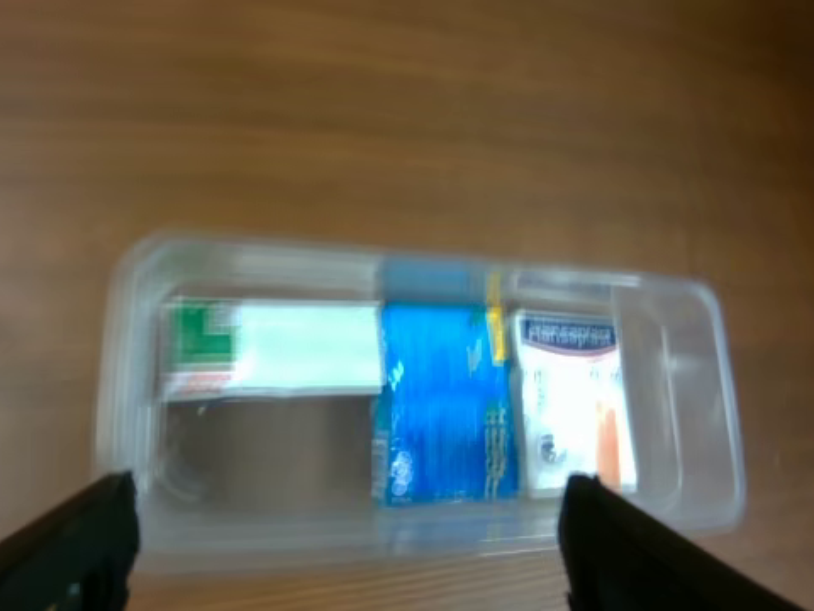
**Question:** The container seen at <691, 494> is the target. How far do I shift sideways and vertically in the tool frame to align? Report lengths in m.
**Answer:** Right 0.246 metres and down 0.225 metres

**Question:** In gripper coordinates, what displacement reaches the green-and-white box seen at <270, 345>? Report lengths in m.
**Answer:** Left 0.043 metres, down 0.075 metres and forward 0.182 metres

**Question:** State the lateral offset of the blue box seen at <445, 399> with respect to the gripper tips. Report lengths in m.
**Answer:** Right 0.054 metres

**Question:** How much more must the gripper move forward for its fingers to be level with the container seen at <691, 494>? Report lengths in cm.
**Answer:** Around 22.5 centimetres

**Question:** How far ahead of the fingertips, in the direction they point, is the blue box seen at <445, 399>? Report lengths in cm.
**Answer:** Around 18.9 centimetres

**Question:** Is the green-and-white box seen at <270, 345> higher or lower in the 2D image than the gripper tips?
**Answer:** Higher

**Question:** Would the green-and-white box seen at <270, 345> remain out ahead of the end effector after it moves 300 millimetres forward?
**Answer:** No

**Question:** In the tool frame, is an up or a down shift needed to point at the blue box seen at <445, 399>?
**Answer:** Down

